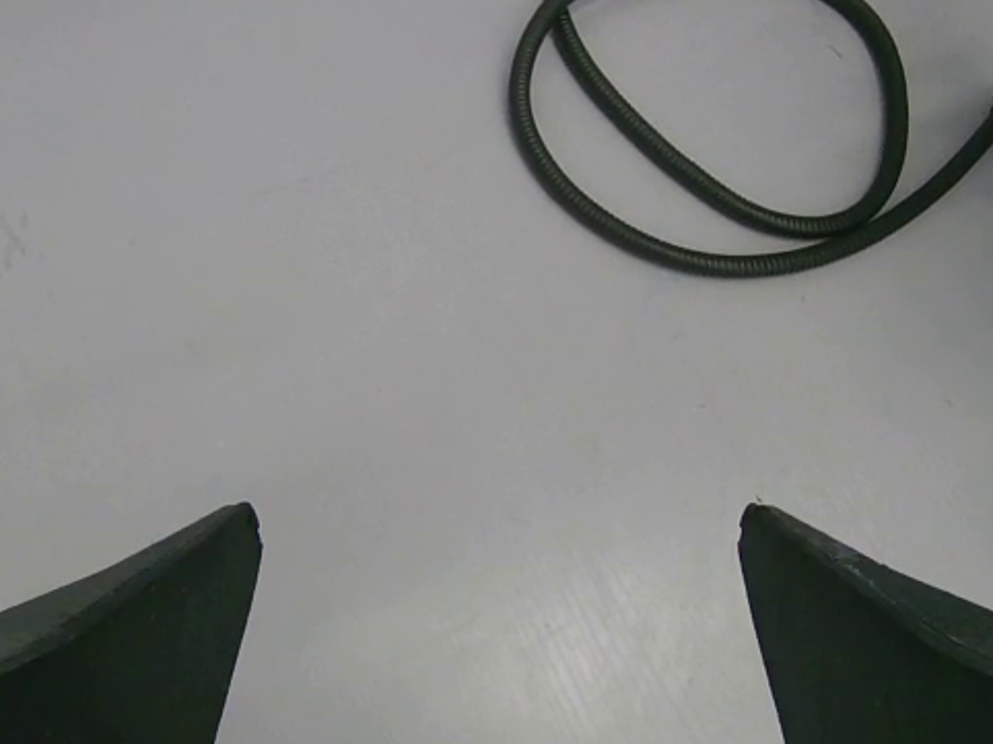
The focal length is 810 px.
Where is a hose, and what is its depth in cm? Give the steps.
Pixel: (843, 231)
Opposite edges: (518, 48), (955, 184)
Span in pixels = √((955 - 518)² + (184 - 48)²) = 458 px
Actual span ≈ 28.7 cm
Depth = focal length × actual span / span in pixels = 810 × 28.7 / 458 = 50.8 cm
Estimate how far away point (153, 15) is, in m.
0.500
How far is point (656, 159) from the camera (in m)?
0.495
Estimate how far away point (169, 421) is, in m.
0.415
